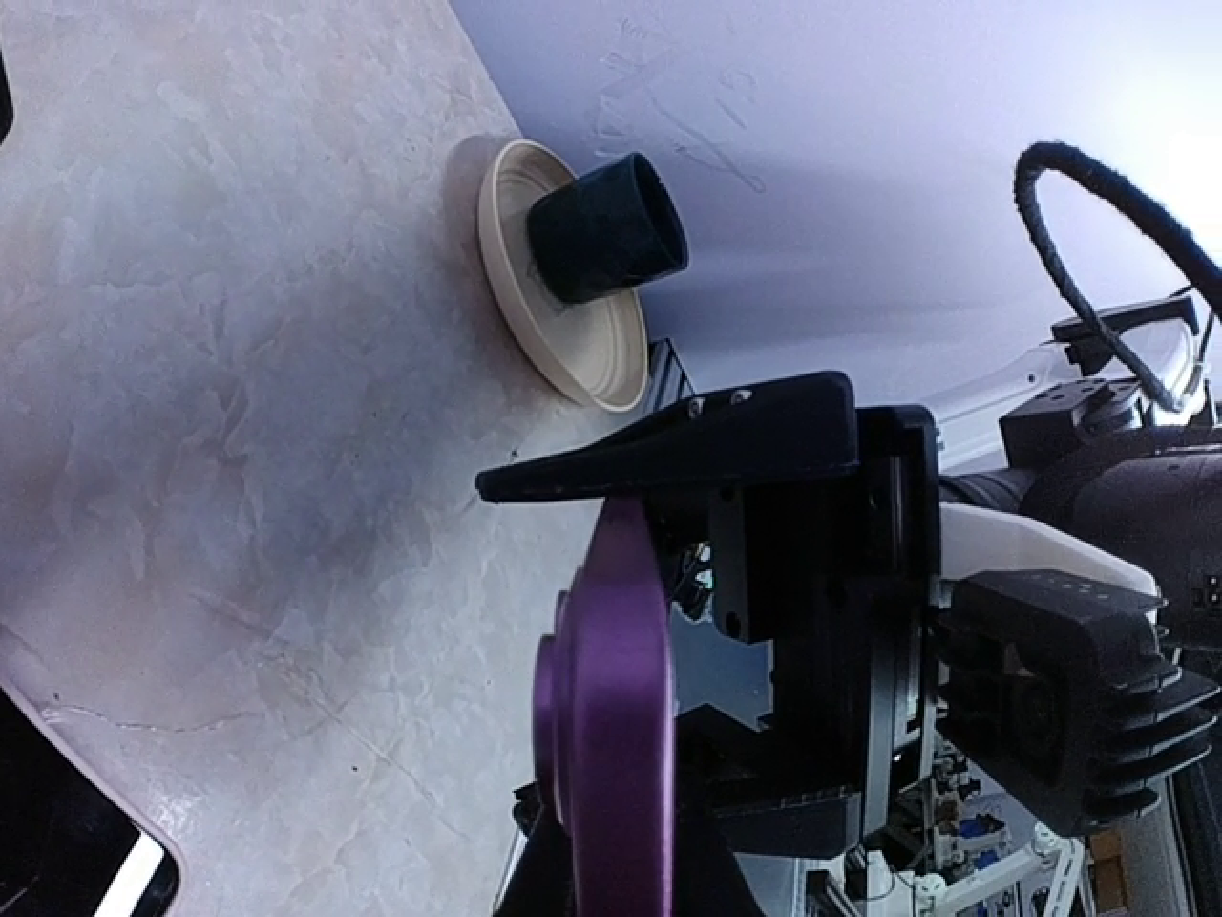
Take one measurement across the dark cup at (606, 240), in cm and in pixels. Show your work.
Physical size ≈ 8.2 cm
Opposite edges: (582, 175), (625, 288)
Apparent size = √((625 - 582)² + (288 - 175)²) = 121 px
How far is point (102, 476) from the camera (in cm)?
15.8
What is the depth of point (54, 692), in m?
0.127
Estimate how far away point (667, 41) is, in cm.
49.5
